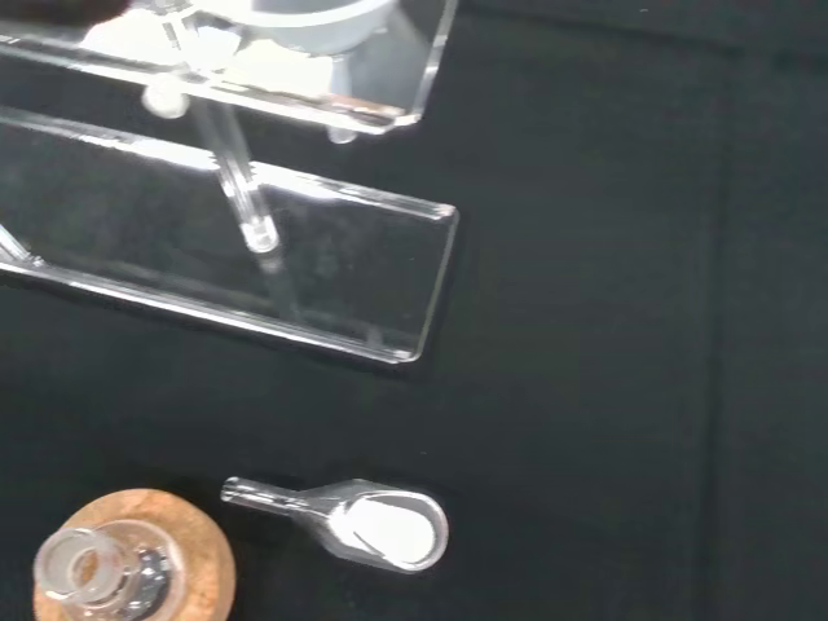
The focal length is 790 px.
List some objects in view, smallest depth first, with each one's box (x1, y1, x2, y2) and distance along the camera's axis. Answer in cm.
- clear glass bottle: [35, 520, 184, 621], 29.9 cm
- round cork coaster: [34, 489, 235, 621], 34.0 cm
- clear glass scoop: [221, 477, 449, 573], 36.0 cm
- clear acrylic stand: [0, 0, 458, 364], 43.4 cm

